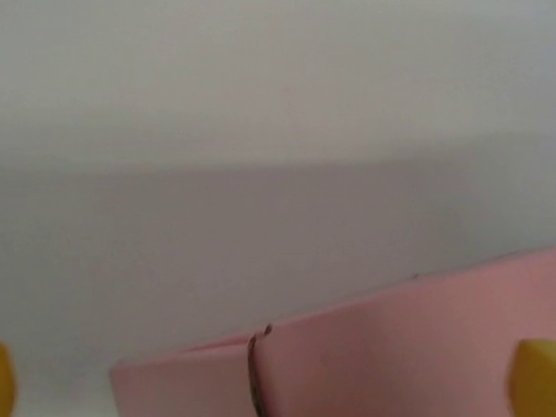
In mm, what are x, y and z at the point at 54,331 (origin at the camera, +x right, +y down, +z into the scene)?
(-74, 40, 171)

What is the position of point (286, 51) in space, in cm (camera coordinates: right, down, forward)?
(0.4, -7.8, 25.5)

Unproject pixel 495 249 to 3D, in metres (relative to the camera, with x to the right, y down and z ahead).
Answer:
(0.119, 0.022, 0.292)

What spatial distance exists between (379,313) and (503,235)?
219mm

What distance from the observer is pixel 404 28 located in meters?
0.306

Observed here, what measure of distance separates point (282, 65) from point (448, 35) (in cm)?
13.6

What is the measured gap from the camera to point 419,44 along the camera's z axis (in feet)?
1.015

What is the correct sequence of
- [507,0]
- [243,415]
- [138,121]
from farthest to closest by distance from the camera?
[507,0]
[138,121]
[243,415]

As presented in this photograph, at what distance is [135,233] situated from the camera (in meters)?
0.193

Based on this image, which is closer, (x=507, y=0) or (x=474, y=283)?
(x=474, y=283)

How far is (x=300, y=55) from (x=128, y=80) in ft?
0.302

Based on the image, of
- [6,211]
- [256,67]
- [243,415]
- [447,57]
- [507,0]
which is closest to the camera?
[243,415]

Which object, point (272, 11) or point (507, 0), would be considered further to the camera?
point (507, 0)

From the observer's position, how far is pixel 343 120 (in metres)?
0.262

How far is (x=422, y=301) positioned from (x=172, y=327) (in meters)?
0.106

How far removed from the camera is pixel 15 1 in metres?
0.192

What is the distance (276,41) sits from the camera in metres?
0.253

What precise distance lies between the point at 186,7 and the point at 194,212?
9.7 cm

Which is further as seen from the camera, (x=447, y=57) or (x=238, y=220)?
(x=447, y=57)

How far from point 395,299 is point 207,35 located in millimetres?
167

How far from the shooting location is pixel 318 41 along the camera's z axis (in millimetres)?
267

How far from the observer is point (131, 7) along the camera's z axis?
8.55 inches

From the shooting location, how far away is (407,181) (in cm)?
27.2
